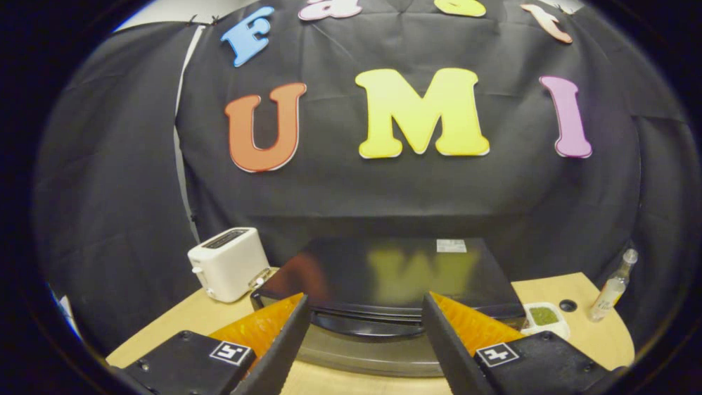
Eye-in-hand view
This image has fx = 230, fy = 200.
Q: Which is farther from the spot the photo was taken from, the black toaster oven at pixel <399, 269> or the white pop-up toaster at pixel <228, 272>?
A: The white pop-up toaster is further.
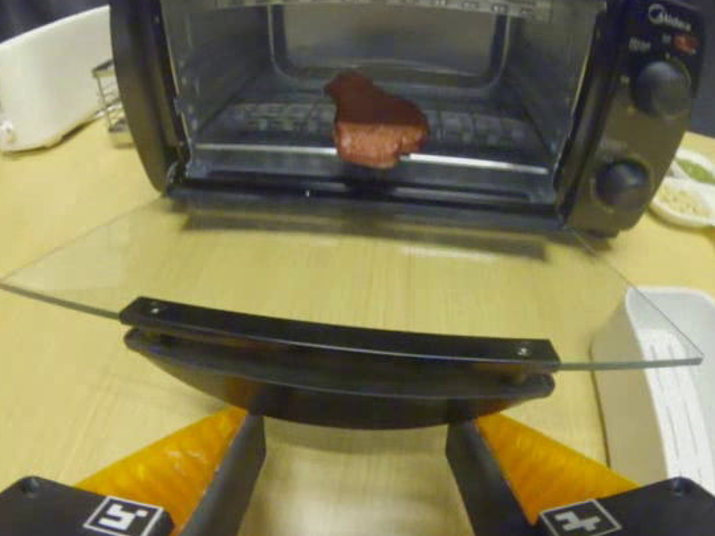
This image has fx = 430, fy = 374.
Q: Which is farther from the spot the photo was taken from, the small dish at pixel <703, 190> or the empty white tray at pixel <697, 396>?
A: The small dish is further.
